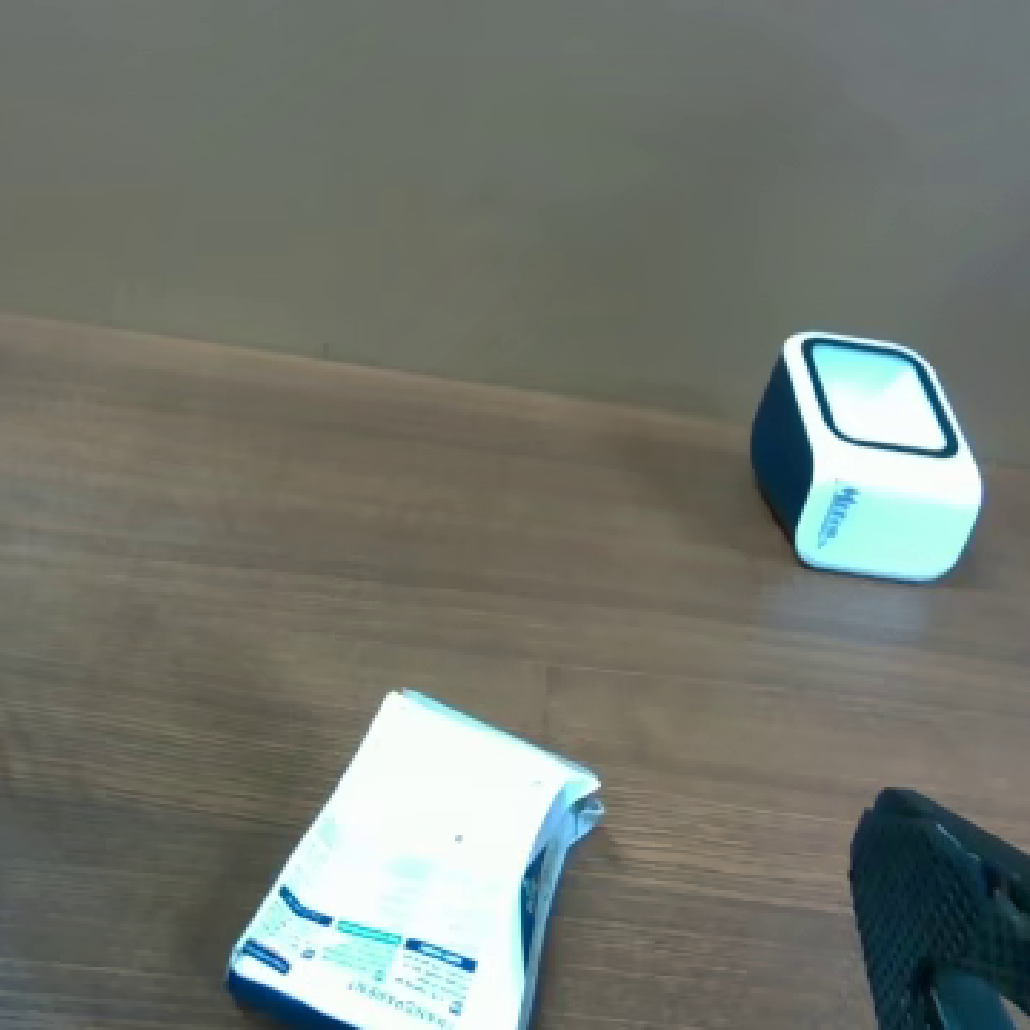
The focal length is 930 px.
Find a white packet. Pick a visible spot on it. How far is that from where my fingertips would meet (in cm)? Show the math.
Where the fingertips would meet: pixel (373, 846), depth: about 9.5 cm
White packet: pixel (396, 931), depth: about 25.0 cm
Forward = object depth - fingertip depth = 25.0 - 9.5 = 15.5 cm
Right of the fingertips: about 0.5 cm
Down from the fingertips: about 7.8 cm
Straight-line distance = sqrt(forward^2 + right^2 + down^2) = sqrt(15.5^2 + 0.5^2 + 7.8^2) = 17.4 cm
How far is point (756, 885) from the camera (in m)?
0.308
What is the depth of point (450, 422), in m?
0.567
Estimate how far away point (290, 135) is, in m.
0.551
